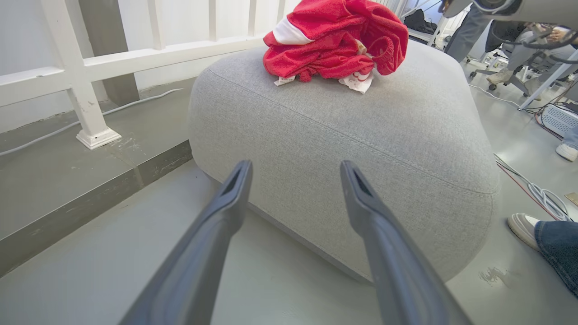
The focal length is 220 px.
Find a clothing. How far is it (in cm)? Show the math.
Position in the image: (334, 45)
Opposite edges: (264, 37), (406, 50)
Size in the image = sqrt((406 - 264)^2 + (50 - 37)^2) = 143 px
True size ≈ 22.9 cm
Distance from the camera = focal length * true size / size in the image = 220 * 22.9 / 143 = 35.2 cm
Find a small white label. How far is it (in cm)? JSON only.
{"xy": [359, 81], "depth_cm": 35.1}
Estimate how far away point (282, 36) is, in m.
0.322
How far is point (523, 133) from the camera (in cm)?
145.6
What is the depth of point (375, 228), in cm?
7.2
